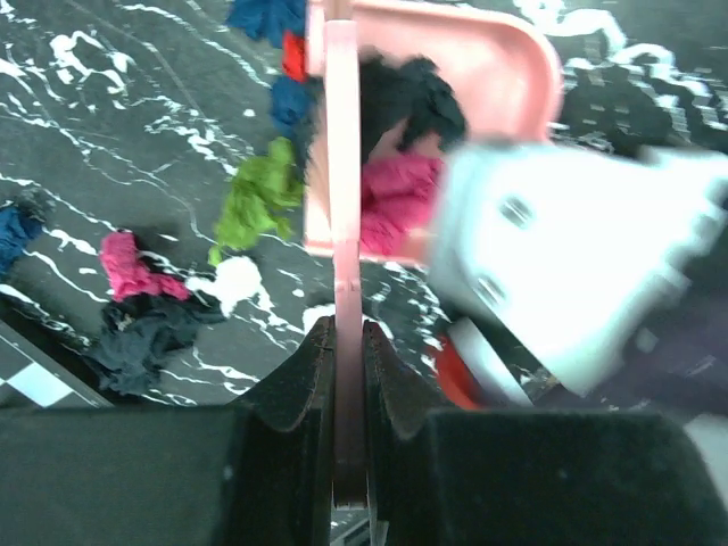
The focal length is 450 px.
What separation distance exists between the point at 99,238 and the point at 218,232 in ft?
0.28

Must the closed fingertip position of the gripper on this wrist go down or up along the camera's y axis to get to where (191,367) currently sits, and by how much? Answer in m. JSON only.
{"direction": "down", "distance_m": 0.056}

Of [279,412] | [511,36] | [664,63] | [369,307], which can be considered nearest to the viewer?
[279,412]

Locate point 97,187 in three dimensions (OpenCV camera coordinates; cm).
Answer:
(-16.5, -5.7, 28.1)

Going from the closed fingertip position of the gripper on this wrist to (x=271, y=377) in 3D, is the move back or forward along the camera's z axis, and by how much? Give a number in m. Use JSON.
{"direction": "back", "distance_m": 0.056}

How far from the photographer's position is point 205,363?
0.36 meters

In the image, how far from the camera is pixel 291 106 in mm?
247

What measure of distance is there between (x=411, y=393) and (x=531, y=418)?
0.05 meters

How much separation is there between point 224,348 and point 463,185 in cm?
28.7

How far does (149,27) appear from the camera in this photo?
23.6 cm

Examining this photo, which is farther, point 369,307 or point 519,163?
point 369,307

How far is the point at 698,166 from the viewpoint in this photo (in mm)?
115

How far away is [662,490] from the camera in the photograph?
1.19 inches

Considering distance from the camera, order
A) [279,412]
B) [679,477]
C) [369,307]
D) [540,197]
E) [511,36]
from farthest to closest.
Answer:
[369,307]
[511,36]
[540,197]
[279,412]
[679,477]

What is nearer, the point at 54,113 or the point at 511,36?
the point at 511,36

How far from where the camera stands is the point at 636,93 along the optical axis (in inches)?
9.97

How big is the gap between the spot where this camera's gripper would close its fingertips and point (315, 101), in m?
0.15

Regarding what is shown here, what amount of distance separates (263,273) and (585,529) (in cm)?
29.7

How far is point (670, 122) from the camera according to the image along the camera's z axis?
0.26m

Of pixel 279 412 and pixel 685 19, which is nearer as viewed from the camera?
pixel 279 412

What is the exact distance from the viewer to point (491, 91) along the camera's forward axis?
24.7 cm

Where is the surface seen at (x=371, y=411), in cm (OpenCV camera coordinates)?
(0.3, 2.9, 9.6)

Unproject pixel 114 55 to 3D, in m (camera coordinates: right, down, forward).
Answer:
(-0.133, -0.122, 0.243)

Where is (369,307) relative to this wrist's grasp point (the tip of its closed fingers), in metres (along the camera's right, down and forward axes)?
(0.012, 0.005, 0.180)

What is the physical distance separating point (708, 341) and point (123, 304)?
1.020 ft

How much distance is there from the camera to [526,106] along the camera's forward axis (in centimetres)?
24.5

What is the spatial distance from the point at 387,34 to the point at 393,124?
0.05 meters
